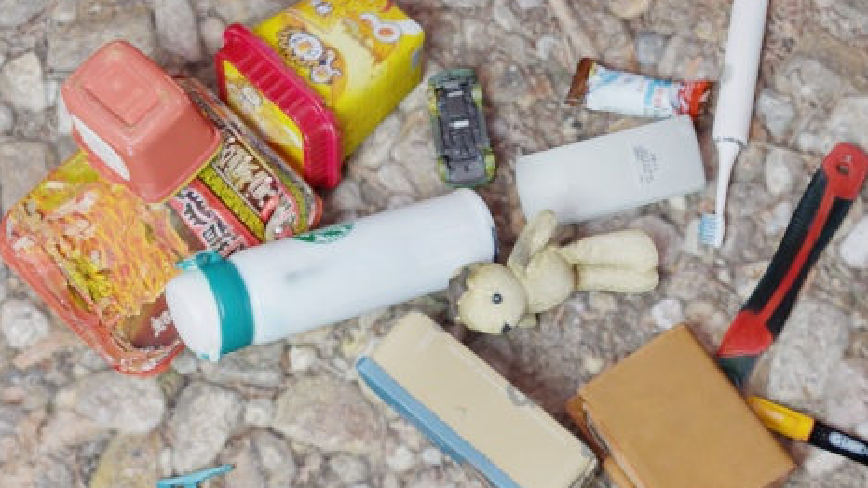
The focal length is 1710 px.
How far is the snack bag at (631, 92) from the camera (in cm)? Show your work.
Edge pixels: (571, 81), (704, 106)
True size across the line of sight ≈ 10.0 cm
Size in the image = sqrt((704 - 571)^2 + (106 - 81)^2) = 135 px
Depth = focal length * true size / size in the image = 1710 * 10.0 / 135 = 126.7 cm
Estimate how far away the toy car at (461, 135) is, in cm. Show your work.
Edge pixels: (451, 68), (471, 187)
True size across the line of sight ≈ 8.8 cm
Size in the image = sqrt((471 - 451)^2 + (187 - 68)^2) = 121 px
Depth = focal length * true size / size in the image = 1710 * 8.8 / 121 = 124.4 cm
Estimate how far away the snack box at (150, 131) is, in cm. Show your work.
Edge pixels: (84, 61), (189, 178)
True size across the line of sight ≈ 10.6 cm
Size in the image = sqrt((189 - 84)^2 + (178 - 61)^2) = 157 px
Depth = focal length * true size / size in the image = 1710 * 10.6 / 157 = 115.5 cm
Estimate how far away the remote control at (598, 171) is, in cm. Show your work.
Edge pixels: (518, 199), (700, 151)
True size across the line of sight ≈ 13.6 cm
Size in the image = sqrt((700 - 518)^2 + (199 - 151)^2) = 188 px
Depth = focal length * true size / size in the image = 1710 * 13.6 / 188 = 123.7 cm
